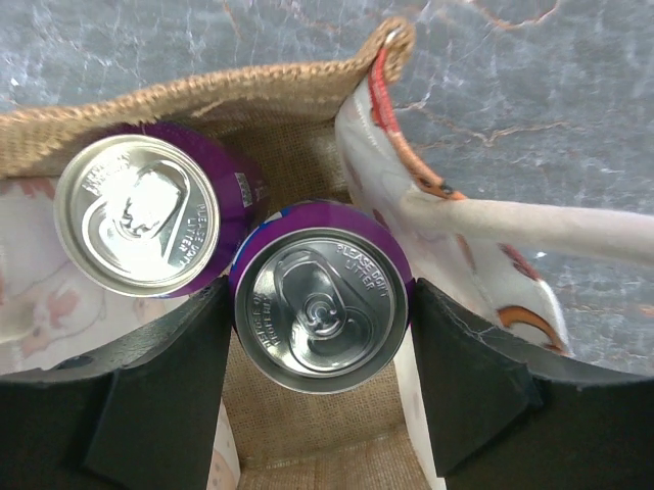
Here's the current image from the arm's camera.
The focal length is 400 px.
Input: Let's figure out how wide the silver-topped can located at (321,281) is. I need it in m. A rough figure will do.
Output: 0.06
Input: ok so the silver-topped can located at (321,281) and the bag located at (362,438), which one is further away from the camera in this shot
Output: bag
